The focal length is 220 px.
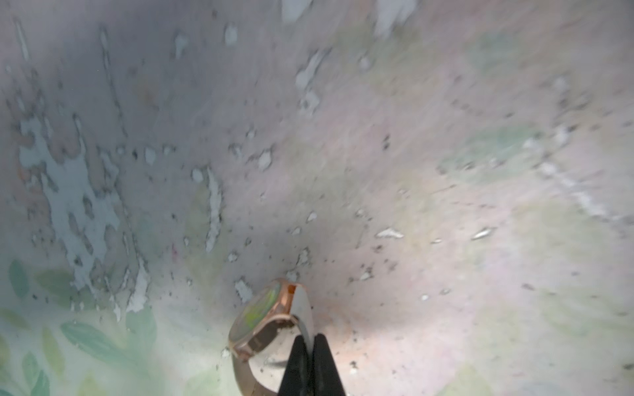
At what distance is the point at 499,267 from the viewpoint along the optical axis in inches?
3.63

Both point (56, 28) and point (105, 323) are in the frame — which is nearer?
point (56, 28)

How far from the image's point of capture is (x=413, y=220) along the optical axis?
0.093 meters

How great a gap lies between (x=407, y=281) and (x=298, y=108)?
8.4 centimetres

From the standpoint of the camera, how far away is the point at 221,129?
0.096 meters

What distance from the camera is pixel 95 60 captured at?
97mm

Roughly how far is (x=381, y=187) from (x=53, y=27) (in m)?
0.155

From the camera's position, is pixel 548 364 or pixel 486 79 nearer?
pixel 486 79

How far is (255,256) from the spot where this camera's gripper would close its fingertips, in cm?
4.2

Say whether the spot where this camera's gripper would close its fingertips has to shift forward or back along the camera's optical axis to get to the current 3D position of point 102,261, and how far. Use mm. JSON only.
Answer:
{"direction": "forward", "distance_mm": 27}

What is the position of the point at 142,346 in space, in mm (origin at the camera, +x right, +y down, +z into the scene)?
(-101, 75, 133)

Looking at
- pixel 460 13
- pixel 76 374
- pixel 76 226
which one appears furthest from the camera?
pixel 76 374

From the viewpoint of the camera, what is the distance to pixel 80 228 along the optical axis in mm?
119

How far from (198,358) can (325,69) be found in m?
0.154

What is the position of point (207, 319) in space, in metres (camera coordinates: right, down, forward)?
(-0.056, 0.055, 0.121)

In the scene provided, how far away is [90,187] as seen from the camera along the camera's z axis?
112mm

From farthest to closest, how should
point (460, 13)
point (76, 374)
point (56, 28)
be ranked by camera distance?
point (76, 374) → point (56, 28) → point (460, 13)

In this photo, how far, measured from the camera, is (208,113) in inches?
3.75

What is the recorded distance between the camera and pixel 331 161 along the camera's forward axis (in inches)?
3.64

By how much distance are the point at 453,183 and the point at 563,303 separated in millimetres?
67

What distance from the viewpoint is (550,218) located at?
0.279 ft

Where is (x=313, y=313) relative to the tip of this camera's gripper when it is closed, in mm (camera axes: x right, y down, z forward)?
(2, -4, 15)

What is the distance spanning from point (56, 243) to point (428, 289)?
0.648 feet

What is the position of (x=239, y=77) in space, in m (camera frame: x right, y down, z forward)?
(-0.029, -0.051, 0.090)

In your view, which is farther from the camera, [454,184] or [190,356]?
[190,356]

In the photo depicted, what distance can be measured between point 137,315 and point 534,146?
7.99 inches

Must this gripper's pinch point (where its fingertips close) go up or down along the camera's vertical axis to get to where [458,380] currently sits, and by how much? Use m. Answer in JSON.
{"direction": "down", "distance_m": 0.026}
